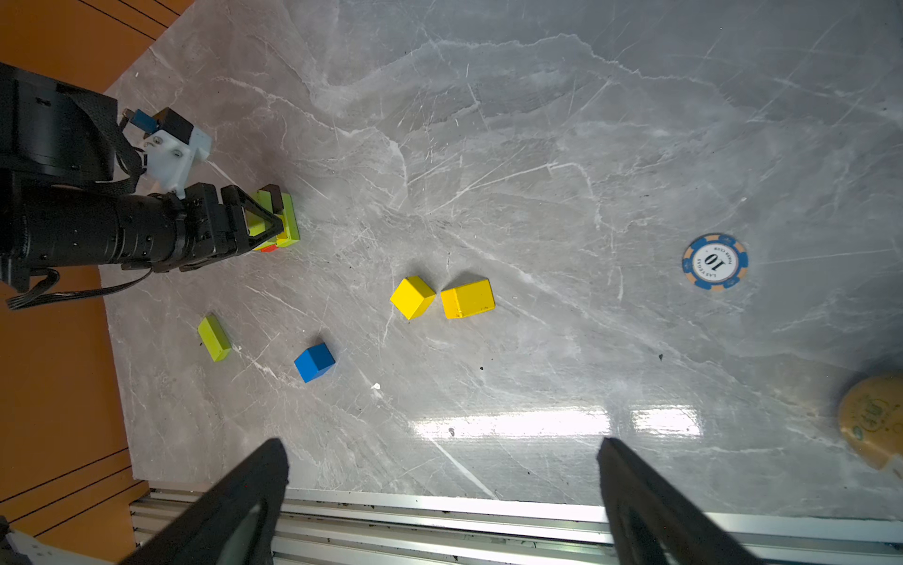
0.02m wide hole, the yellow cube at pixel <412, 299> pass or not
no
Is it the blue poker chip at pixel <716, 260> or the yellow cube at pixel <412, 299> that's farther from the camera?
The farther one is the yellow cube.
